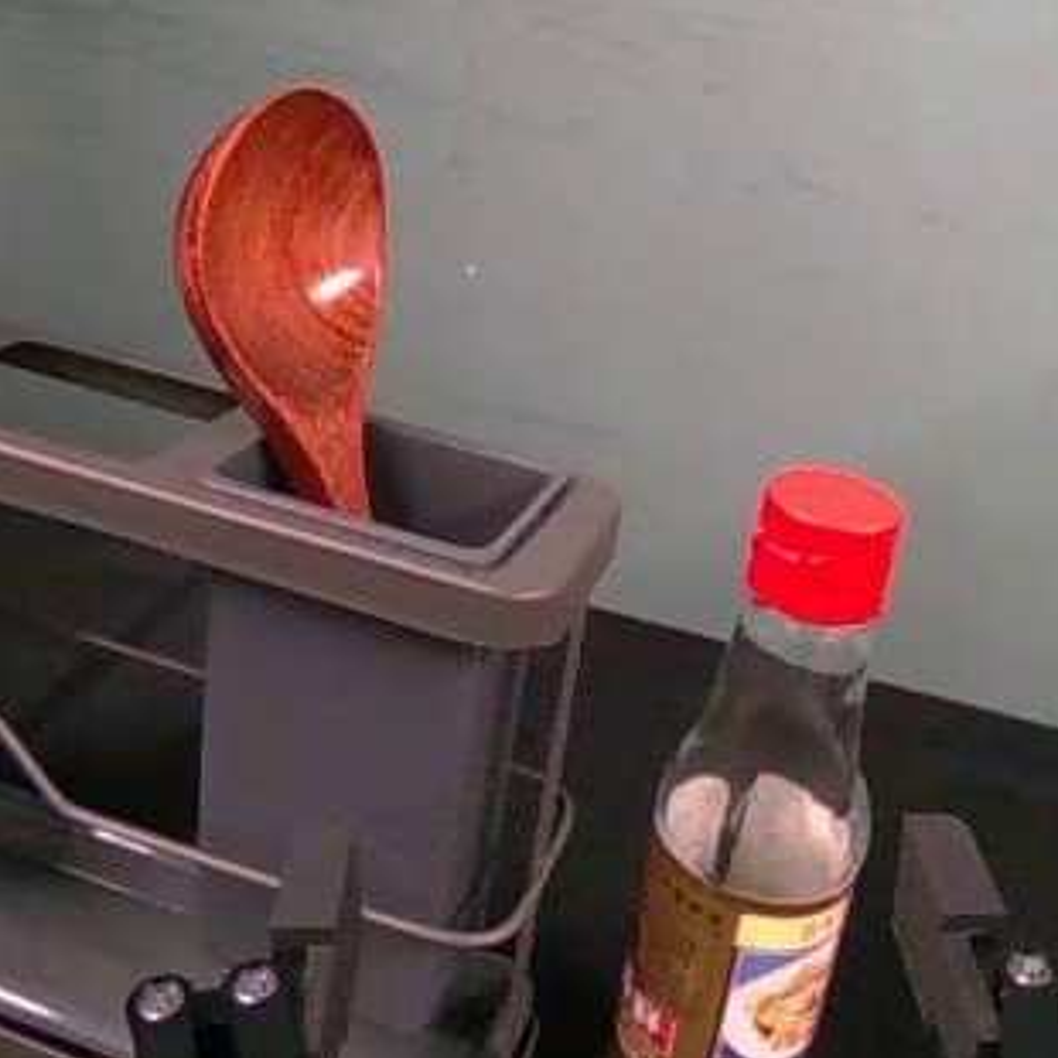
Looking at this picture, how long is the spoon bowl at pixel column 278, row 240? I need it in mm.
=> 73 mm
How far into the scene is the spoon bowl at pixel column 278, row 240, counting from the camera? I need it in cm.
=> 27.7 cm
